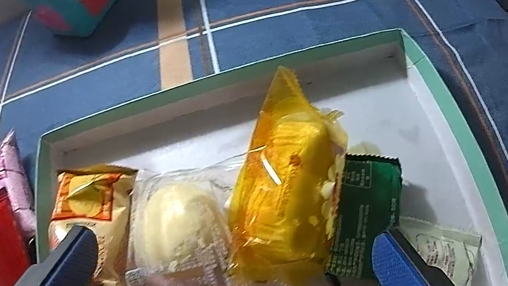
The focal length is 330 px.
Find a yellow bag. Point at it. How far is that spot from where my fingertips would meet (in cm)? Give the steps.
Where the fingertips would meet: at (234, 222), depth ≈ 12.9 cm
Yellow bag: at (289, 183), depth ≈ 15.2 cm
Forward = object depth - fingertip depth = 15.2 - 12.9 = 2.3 cm
Right of the fingertips ≈ 2.6 cm
Down from the fingertips ≈ -1.2 cm
Total distance = sqrt(forward^2 + right^2 + down^2) = sqrt(2.3^2 + 2.6^2 + (-1.2)^2) = 3.7 cm
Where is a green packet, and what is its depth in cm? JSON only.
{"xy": [366, 215], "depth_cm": 16.5}
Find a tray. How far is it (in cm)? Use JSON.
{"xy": [463, 131], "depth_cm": 17.7}
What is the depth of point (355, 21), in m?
0.262
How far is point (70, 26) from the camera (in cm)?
30.3
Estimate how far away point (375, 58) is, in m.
0.232
